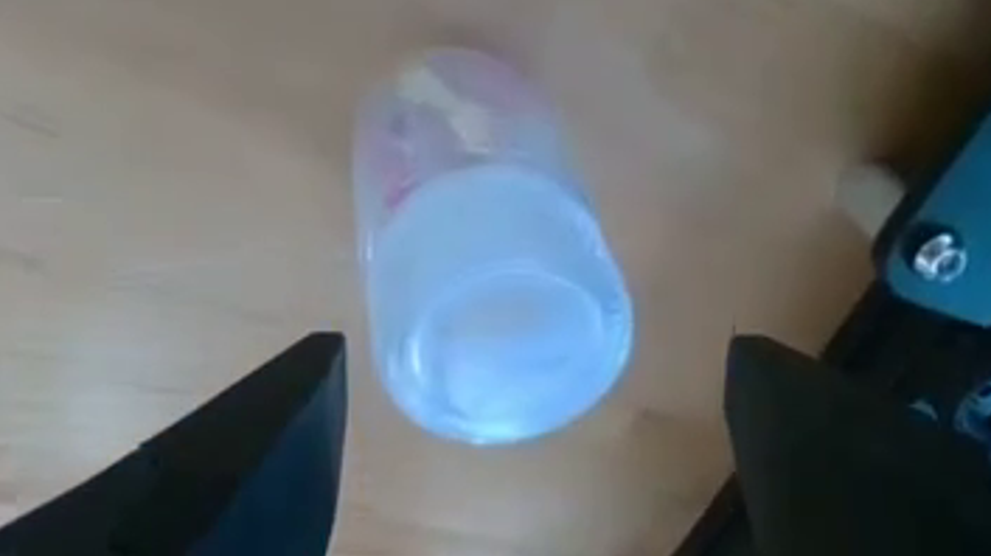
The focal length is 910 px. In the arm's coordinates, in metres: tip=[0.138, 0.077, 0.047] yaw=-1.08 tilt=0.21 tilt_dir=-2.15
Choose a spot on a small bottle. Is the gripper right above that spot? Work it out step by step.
Small bottle: pixel (481, 251)
Going straight down, the gripper lands at: (557, 358)
Offset right in the picture ≈ -0.009 m
Offset up in the picture ≈ 0.013 m
Picture right, in the arm's axes = (cos(yaw), sin(yaw)) = (cos(-1.08), sin(-1.08)) = (0.471, -0.882)
Picture up, in the arm's axes = (-sin(yaw), cos(yaw)) = (0.882, 0.471)
Move = offset right × picture right + offset up × picture up = -0.009 × (0.471, -0.882) + 0.013 × (0.882, 0.471) = (0.007, 0.014) m
New position = tip + move = (0.138, 0.077) + (0.007, 0.014) = (0.145, 0.091) m
Distance to move = √(0.007² + 0.014²) = 0.016 m
Lined up (within 0.02 m)? 0.016 < 0.02, so yes
